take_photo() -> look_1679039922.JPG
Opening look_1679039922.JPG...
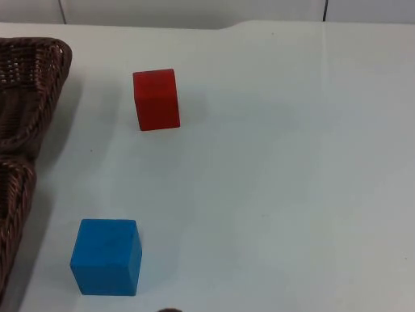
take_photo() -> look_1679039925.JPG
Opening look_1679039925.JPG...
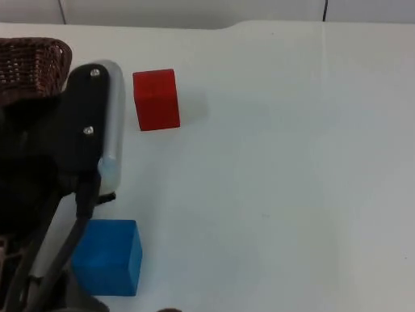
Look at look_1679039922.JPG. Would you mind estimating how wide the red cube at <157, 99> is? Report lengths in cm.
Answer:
About 4.7 cm.
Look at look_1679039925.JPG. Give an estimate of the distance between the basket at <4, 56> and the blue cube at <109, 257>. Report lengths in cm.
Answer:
About 33.5 cm.
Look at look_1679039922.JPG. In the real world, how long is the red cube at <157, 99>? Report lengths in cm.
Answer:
About 6.7 cm.
